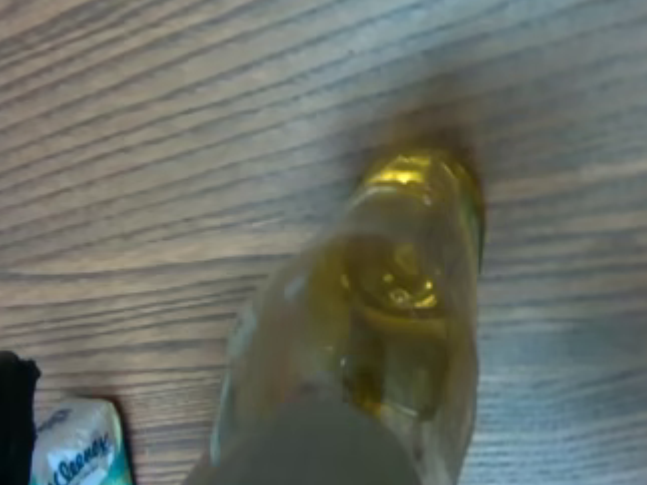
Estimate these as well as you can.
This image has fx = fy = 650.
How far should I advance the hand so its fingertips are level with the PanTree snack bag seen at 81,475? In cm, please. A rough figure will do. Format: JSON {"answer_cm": 9}
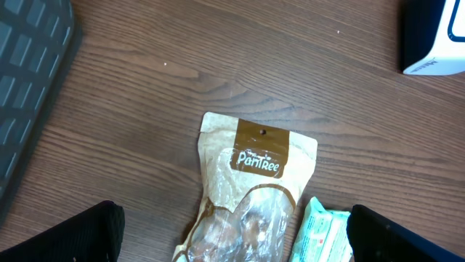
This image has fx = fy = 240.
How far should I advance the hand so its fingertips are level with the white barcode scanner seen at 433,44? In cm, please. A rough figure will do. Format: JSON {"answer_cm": 22}
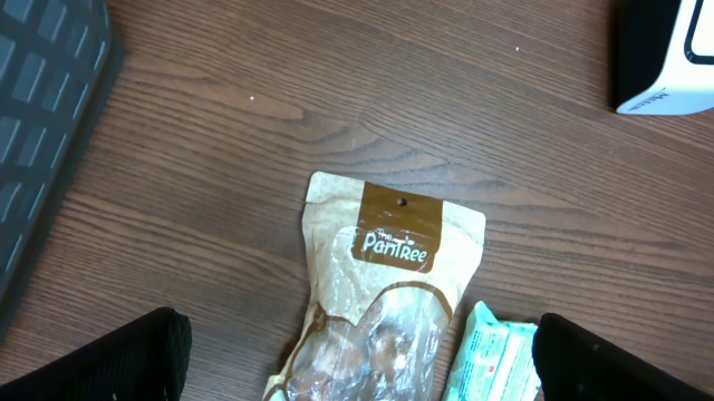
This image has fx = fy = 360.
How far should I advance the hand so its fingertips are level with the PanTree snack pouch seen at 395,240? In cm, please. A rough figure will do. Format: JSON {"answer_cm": 17}
